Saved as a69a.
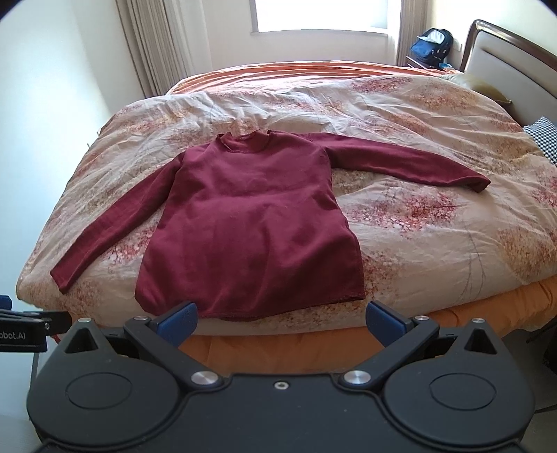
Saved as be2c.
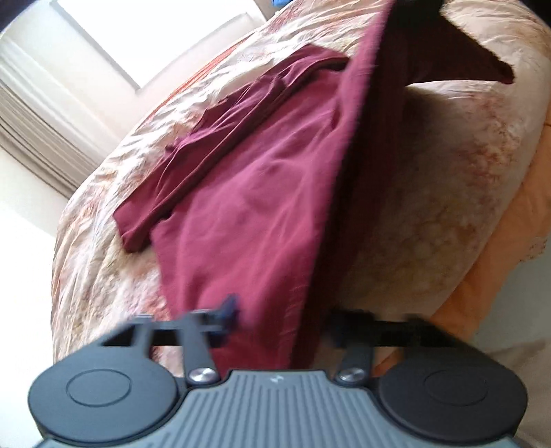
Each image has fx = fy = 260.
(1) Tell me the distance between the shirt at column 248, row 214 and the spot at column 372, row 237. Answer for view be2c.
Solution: about 11.6 centimeters
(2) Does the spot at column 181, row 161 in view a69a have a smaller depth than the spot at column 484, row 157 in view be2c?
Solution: no
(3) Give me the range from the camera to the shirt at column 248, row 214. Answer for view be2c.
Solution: about 23.5 centimeters
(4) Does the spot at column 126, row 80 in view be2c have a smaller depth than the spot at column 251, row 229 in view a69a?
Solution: no
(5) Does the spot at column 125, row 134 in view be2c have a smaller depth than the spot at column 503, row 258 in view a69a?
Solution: no
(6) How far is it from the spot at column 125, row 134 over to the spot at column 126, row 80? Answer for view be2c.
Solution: about 60.4 centimeters
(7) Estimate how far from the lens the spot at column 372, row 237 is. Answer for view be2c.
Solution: about 17.0 centimeters
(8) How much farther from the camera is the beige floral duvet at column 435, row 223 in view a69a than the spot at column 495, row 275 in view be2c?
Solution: 30.5 centimeters
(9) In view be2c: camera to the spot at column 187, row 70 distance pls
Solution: about 214.8 centimeters
